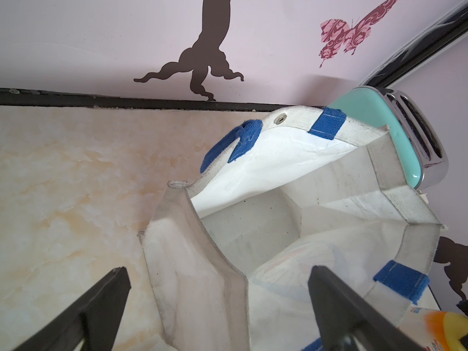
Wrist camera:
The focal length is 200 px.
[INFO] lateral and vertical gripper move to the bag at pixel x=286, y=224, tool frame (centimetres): right 15.4, then down 21.2
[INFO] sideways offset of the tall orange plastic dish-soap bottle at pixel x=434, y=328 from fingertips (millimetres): right 275
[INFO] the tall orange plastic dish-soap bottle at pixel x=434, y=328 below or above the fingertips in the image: below
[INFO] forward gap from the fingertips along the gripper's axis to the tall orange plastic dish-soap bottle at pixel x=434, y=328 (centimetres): 7.3
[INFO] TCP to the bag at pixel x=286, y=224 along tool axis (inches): 10.7
